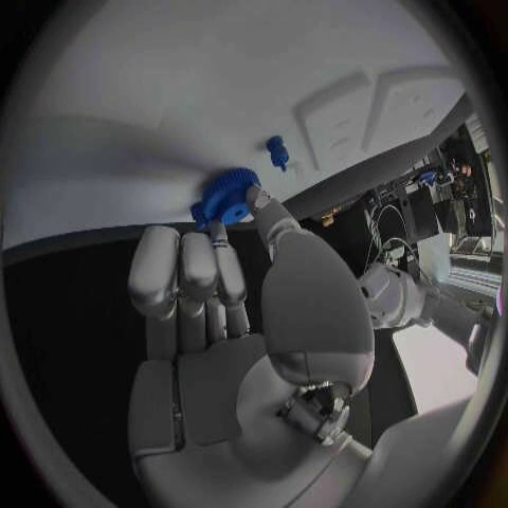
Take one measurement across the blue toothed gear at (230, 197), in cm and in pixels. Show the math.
True size: about 7.4 cm
Edges: (198, 224), (257, 176)
Size in the image = sqrt((257 - 198)^2 + (224 - 176)^2) = 76 px
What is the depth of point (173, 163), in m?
0.081
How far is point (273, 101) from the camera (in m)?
0.062
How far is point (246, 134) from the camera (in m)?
0.083
